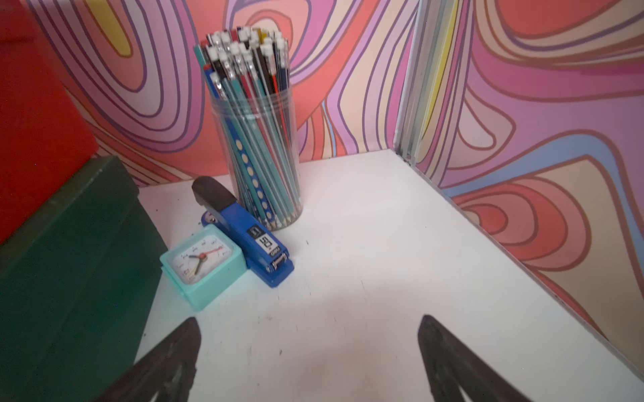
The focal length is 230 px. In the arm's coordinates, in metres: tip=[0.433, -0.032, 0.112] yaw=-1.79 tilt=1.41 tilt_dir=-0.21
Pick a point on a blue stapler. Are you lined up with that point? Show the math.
Blue stapler: pixel (251, 232)
Spot straight below the gripper: below the picture
Offset right in the picture ≈ -0.064 m
Offset up in the picture ≈ 0.118 m
Picture right, in the arm's axes = (cos(yaw), sin(yaw)) = (cos(-1.79), sin(-1.79)) = (-0.217, -0.976)
Picture up, in the arm's axes = (-sin(yaw), cos(yaw)) = (0.976, -0.217)
Move = offset right · picture right + offset up · picture up = -0.064 · (-0.217, -0.976) + 0.118 · (0.976, -0.217) = (0.129, 0.037) m
Goal = tip + move = (0.433, -0.032) + (0.129, 0.037) = (0.562, 0.005) m
Length of the move = √(0.129² + 0.037²) = 0.134 m
Lined up (within 0.02 m)? 0.134 ≥ 0.02, so no
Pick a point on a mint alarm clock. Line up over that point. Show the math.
Mint alarm clock: pixel (202, 265)
Spot straight below the gripper: below the picture
Offset right in the picture ≈ -0.108 m
Offset up in the picture ≈ 0.092 m
Picture right, in the arm's axes = (cos(yaw), sin(yaw)) = (cos(-1.79), sin(-1.79)) = (-0.217, -0.976)
Picture up, in the arm's axes = (-sin(yaw), cos(yaw)) = (0.976, -0.217)
Move = offset right · picture right + offset up · picture up = -0.108 · (-0.217, -0.976) + 0.092 · (0.976, -0.217) = (0.113, 0.085) m
Goal = tip + move = (0.433, -0.032) + (0.113, 0.085) = (0.546, 0.053) m
Length of the move = √(0.113² + 0.085²) = 0.141 m
Lined up before moving (within 0.02 m)? 0.141 ≥ 0.02, so no
